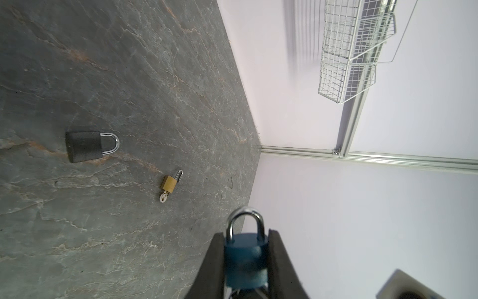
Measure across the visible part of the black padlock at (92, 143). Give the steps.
True size ≈ 3.1 cm
Edge pixels: (92, 131), (92, 159)
Size in the image = 159 − 131 = 28 px
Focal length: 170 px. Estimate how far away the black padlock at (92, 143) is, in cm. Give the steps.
Distance from the camera = focal length × true size ÷ size in the image = 170 × 3.1 ÷ 28 = 18.8 cm
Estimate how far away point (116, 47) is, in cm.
22.3
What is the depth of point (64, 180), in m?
0.18
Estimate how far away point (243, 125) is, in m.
0.65
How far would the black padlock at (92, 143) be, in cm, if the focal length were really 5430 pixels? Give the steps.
Distance from the camera = focal length × true size ÷ size in the image = 5430 × 3.1 ÷ 28 = 601.2 cm
